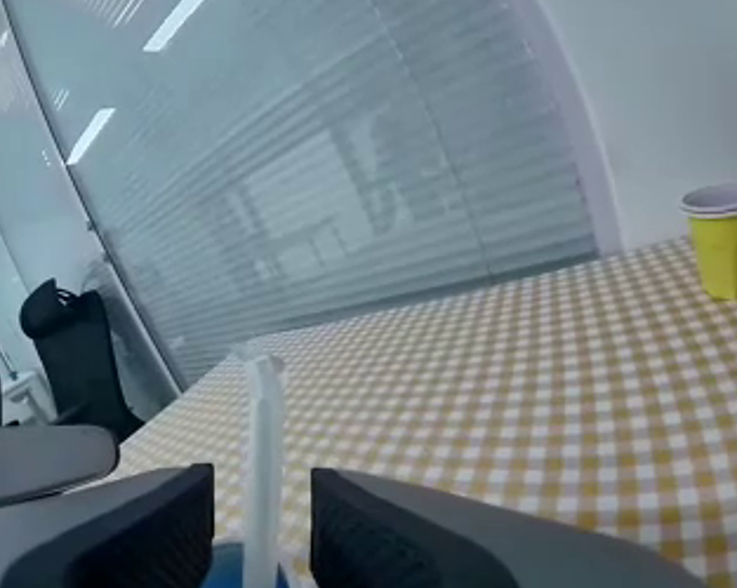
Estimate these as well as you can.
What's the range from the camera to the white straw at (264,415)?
11.6 centimeters

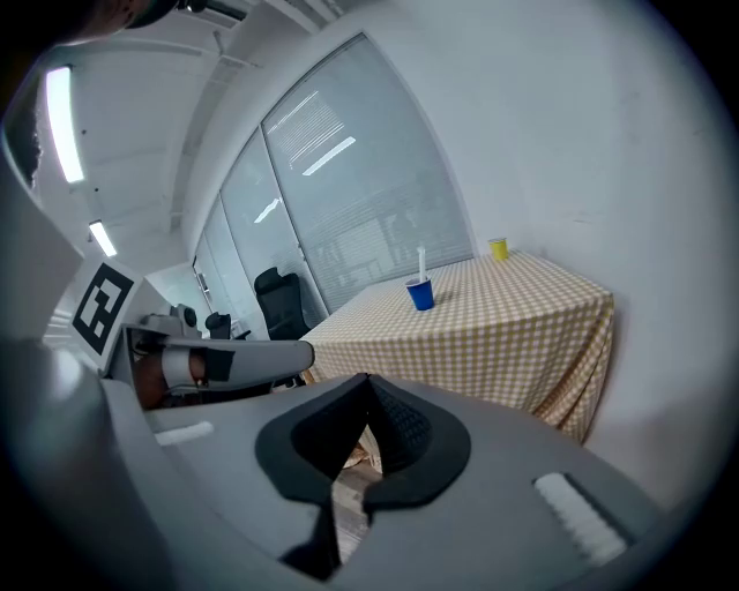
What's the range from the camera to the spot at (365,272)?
108.3 centimeters

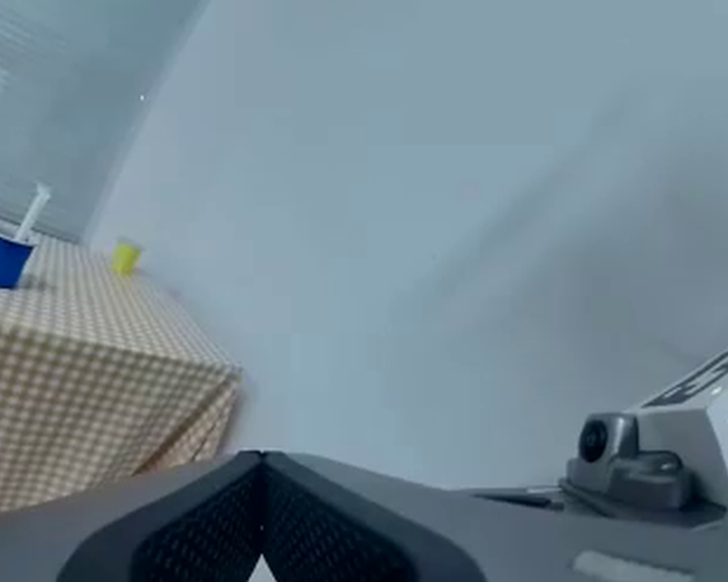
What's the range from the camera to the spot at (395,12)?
62.4 centimeters

